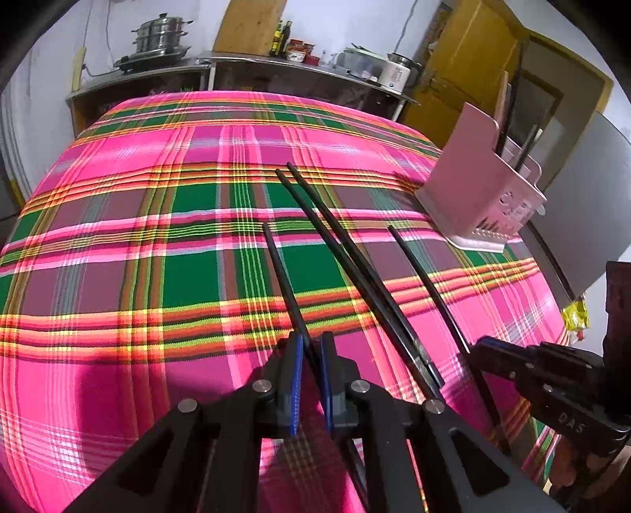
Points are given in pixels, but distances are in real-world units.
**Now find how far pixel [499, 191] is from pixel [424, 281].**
4.9 in

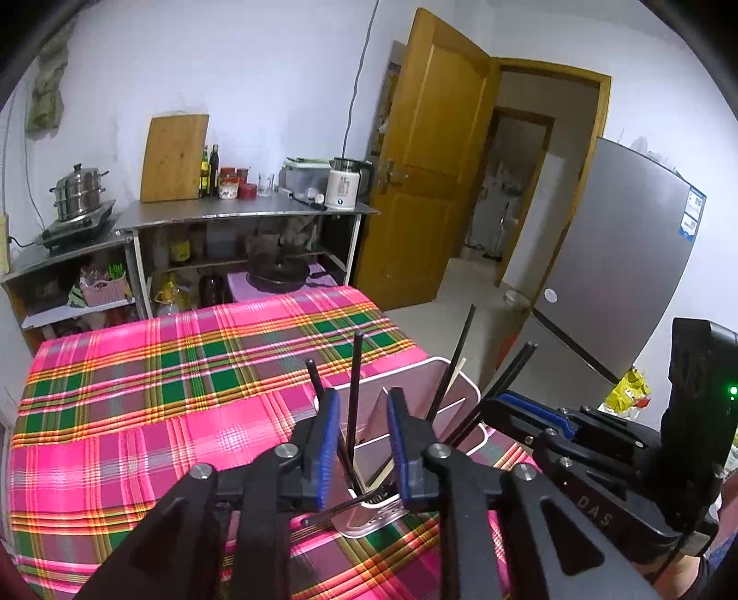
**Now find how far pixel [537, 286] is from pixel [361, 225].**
81.6 in

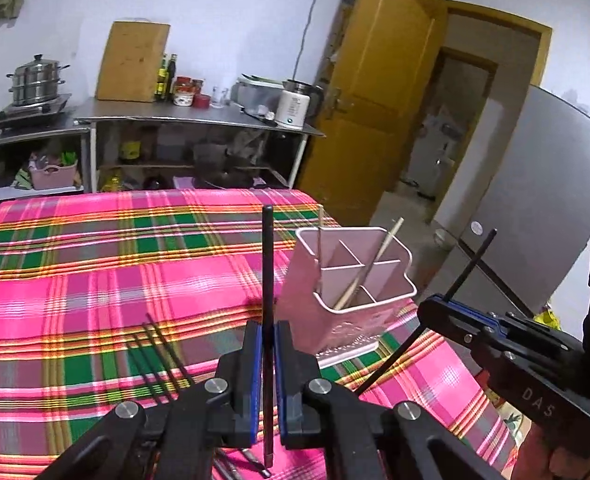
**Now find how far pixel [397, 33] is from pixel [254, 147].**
46.0 in

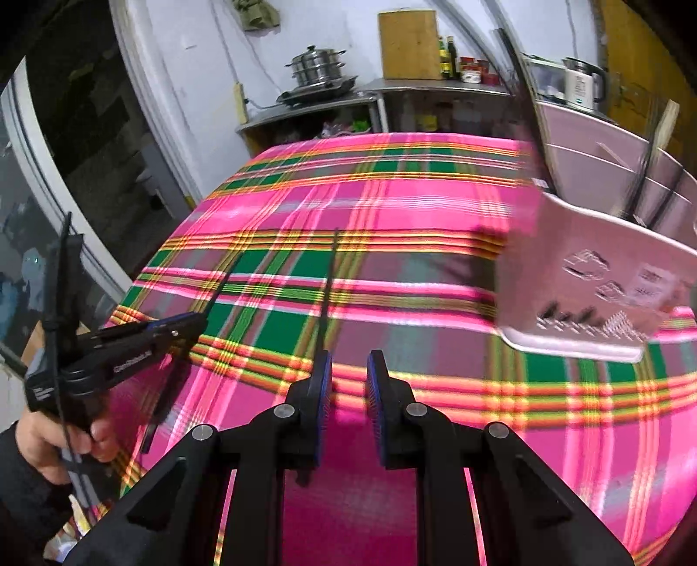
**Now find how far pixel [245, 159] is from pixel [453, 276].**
56.4 in

